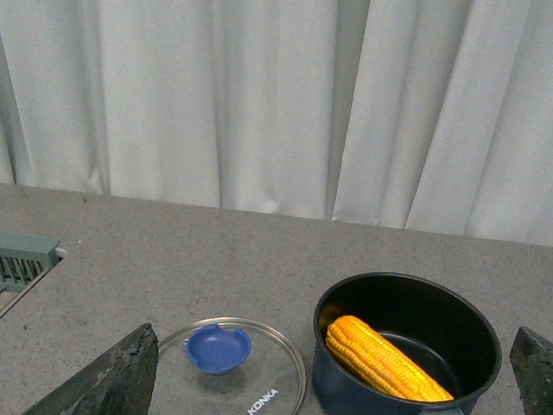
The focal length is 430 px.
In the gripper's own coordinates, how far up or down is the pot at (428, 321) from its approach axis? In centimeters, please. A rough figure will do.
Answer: 22 cm down
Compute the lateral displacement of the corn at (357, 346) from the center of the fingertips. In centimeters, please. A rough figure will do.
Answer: 5 cm to the right
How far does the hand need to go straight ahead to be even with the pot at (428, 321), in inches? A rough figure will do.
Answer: 11 in
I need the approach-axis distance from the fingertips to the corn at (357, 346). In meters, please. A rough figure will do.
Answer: 0.24 m
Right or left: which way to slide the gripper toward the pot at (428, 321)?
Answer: right
